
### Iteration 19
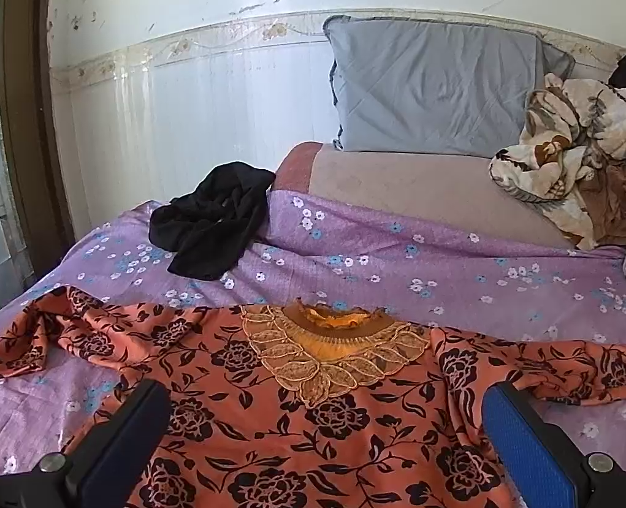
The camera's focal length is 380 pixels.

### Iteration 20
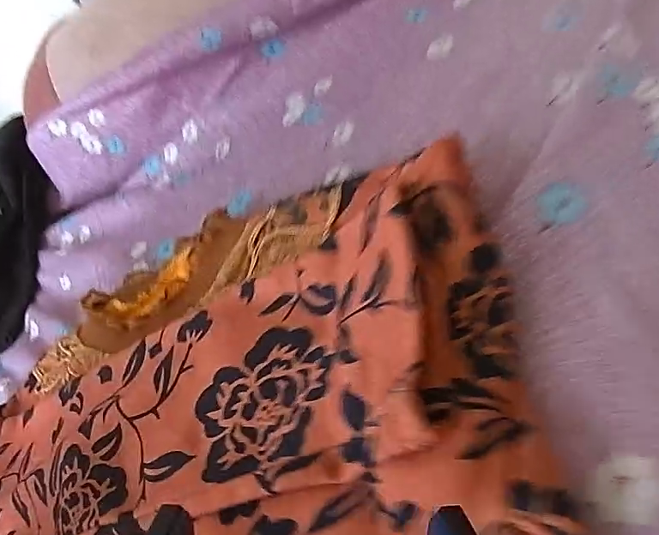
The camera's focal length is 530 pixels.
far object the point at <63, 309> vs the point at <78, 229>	The point at <78, 229>.
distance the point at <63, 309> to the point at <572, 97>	456 millimetres.
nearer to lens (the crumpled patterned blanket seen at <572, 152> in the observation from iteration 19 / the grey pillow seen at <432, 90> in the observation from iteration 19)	The crumpled patterned blanket.

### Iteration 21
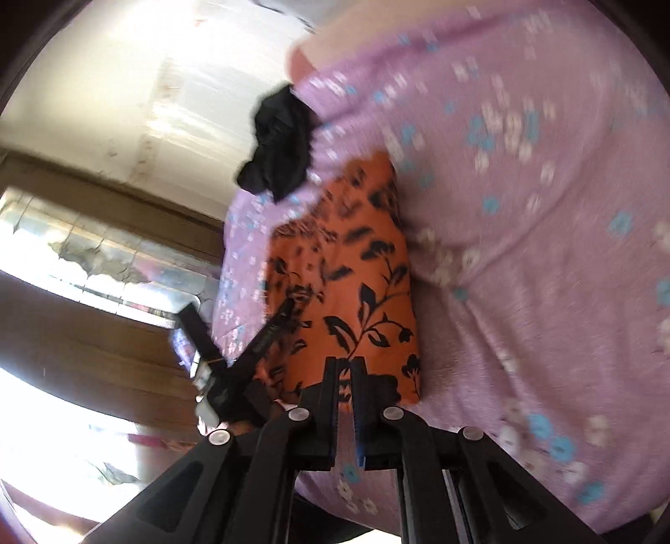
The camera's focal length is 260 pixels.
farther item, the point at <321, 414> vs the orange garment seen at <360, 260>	The orange garment seen at <360, 260>.
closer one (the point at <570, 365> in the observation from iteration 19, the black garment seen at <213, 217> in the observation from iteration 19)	The point at <570, 365> in the observation from iteration 19.
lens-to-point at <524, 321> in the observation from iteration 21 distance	148 millimetres.
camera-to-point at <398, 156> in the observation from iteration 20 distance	308 millimetres.
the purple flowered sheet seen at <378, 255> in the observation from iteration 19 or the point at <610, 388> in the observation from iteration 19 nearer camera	The point at <610, 388> in the observation from iteration 19.
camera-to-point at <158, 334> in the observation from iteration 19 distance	525 millimetres.
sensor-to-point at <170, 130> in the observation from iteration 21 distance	719 millimetres.
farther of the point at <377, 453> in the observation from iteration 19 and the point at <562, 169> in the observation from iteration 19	The point at <562, 169> in the observation from iteration 19.
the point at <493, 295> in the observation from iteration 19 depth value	625 millimetres.
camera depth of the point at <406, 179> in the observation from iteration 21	284 millimetres.
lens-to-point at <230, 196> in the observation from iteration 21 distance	1150 millimetres.
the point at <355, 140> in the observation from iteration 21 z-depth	397 millimetres.
